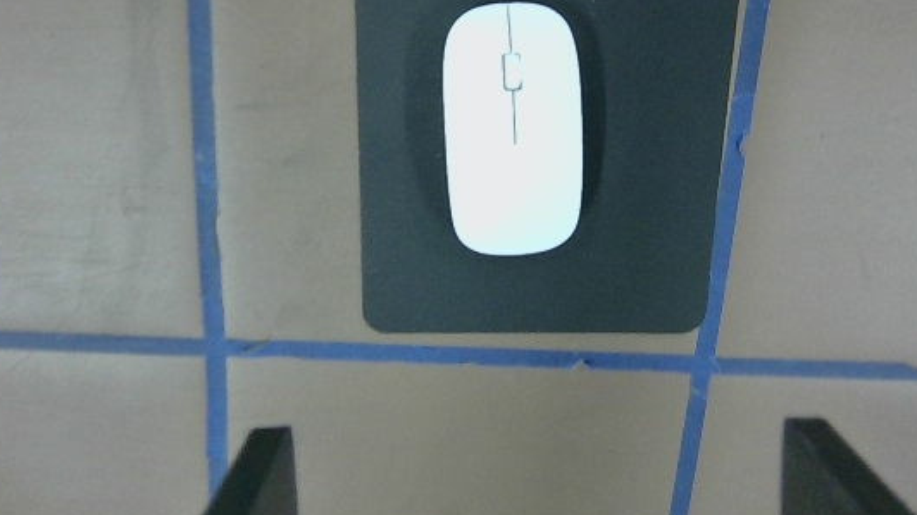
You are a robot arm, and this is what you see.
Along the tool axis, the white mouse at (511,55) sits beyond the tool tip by 18.0 cm.
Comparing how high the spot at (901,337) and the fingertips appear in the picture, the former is higher.
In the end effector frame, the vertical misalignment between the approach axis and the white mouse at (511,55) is 7.8 cm up.
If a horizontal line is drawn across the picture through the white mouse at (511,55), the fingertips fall below it.
